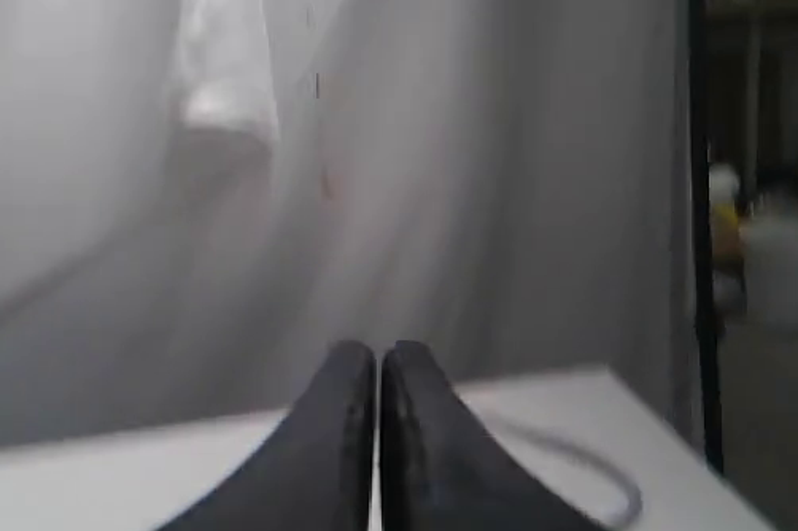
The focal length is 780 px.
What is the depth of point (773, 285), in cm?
277.3
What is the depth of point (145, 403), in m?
0.97
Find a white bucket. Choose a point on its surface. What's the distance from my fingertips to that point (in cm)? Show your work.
Where the fingertips would meet: at (376, 437), depth ~ 12.0 cm
White bucket: at (779, 247), depth ~ 273.8 cm
Forward = object depth - fingertip depth = 273.8 - 12.0 = 261.8 cm
Right of the fingertips ~ 142.9 cm
Down from the fingertips ~ 6.8 cm
Total distance = sqrt(forward**2 + right**2 + down**2) = sqrt(261.8**2 + 142.9**2 + 6.8**2) = 298.3 cm
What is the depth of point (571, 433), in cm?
63.4
